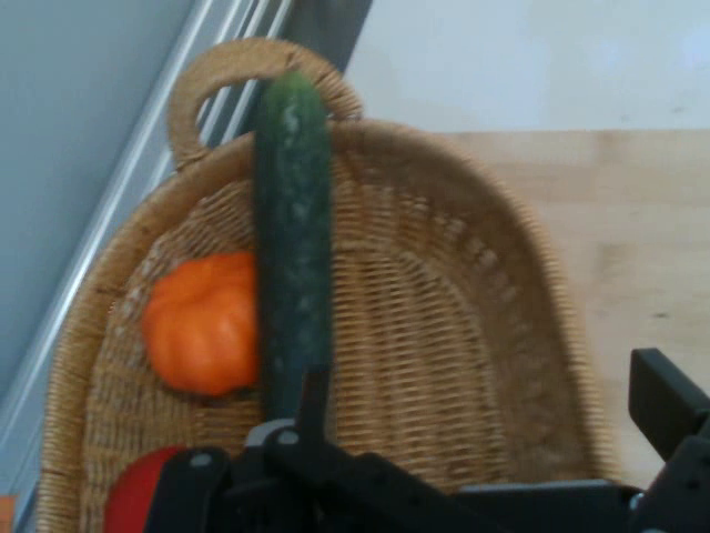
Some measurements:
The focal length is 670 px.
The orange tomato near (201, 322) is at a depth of 0.328 m.
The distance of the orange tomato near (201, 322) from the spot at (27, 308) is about 0.266 m.
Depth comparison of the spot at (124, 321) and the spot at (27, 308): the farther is the spot at (27, 308).
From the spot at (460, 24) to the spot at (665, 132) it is 0.143 m.
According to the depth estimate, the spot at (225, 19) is 0.495 m from the camera.
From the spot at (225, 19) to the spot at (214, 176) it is 0.183 m.
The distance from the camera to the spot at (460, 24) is 0.421 m.
